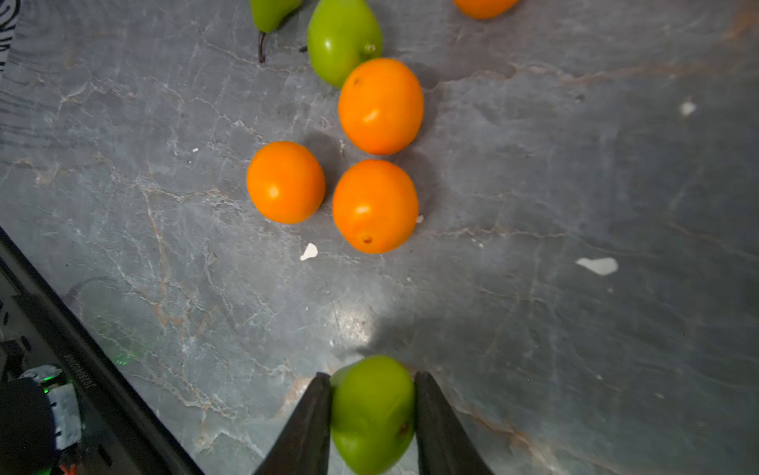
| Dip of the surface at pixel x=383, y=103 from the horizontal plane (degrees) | 19 deg |
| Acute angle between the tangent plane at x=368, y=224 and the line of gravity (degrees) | 68 deg |
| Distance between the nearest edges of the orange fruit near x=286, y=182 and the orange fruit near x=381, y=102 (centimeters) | 1.8 cm |
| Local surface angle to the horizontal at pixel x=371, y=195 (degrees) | 15 deg |
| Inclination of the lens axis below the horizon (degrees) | 72 deg |
